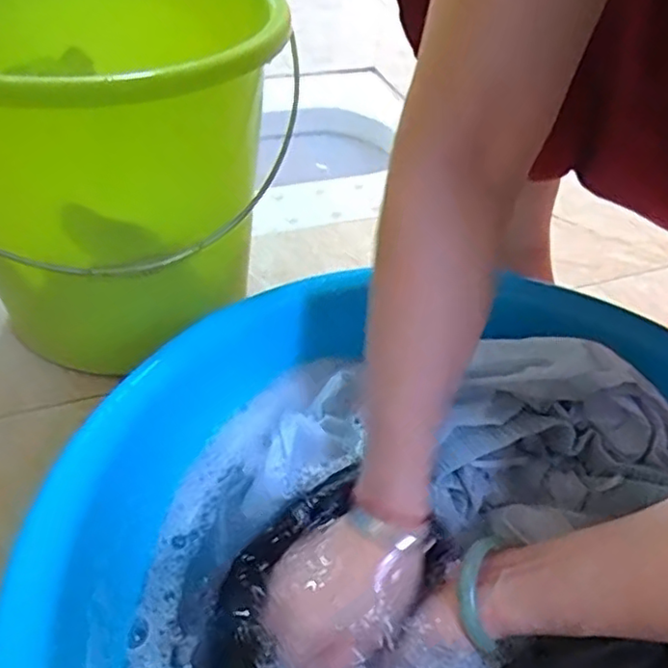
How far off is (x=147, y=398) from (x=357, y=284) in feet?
0.599

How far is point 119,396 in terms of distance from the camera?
1.264 feet

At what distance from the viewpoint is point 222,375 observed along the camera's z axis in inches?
17.39

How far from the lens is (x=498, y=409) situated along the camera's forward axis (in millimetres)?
435

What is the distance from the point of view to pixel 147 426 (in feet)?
1.302

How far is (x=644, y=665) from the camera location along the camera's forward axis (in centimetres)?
31.2

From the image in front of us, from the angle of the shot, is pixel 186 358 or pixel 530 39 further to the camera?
pixel 186 358

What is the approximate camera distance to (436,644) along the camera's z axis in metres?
0.366

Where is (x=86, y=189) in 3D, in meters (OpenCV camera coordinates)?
(-0.170, -0.098, 0.434)

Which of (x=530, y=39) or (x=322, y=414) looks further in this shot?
(x=322, y=414)

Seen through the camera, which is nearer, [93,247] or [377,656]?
[377,656]

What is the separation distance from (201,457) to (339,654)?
0.162 meters

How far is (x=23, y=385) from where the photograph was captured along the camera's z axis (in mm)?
591

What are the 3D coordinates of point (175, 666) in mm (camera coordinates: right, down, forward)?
(-95, 200, 367)

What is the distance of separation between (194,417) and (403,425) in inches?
5.92

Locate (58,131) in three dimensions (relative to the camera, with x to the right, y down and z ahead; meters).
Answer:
(-0.169, -0.124, 0.392)

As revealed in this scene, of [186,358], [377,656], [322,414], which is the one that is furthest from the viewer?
[322,414]

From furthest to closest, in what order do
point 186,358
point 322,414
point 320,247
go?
point 320,247 > point 322,414 > point 186,358

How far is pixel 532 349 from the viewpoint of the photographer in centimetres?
43.3

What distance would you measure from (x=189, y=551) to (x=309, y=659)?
10.9cm

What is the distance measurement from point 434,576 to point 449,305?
17.5 cm

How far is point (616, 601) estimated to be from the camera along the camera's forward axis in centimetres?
30.9

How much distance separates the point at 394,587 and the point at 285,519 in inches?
3.24
